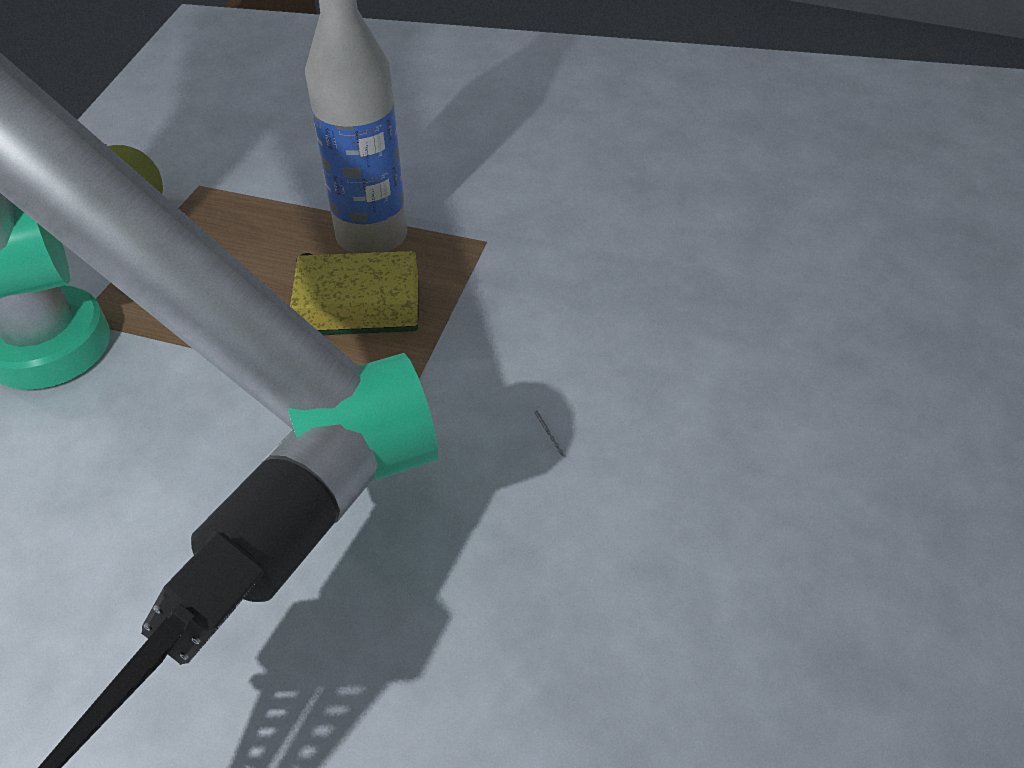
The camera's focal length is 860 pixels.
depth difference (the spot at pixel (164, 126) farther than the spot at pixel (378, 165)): 0.234 m
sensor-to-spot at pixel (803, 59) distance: 1.165 m
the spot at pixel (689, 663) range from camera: 0.598 m
